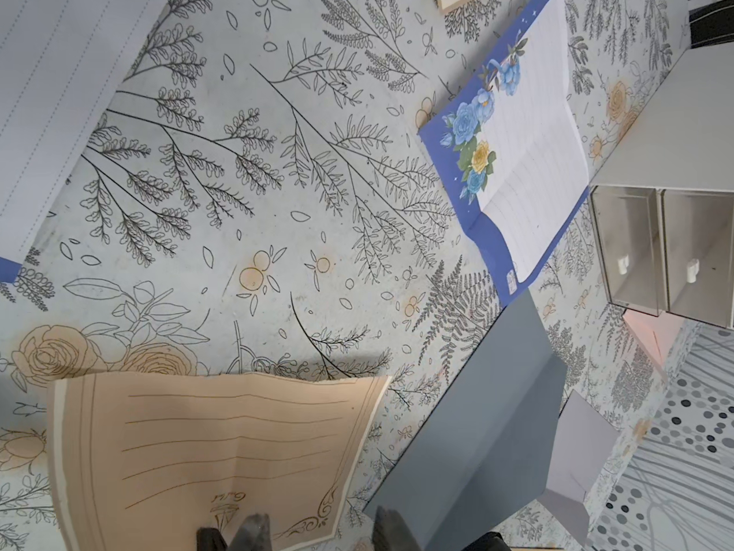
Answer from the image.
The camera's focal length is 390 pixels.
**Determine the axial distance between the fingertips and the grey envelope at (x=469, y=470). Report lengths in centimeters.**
19.8 centimeters

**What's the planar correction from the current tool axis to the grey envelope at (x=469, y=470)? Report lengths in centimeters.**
right by 14.2 centimeters, then down by 20.2 centimeters

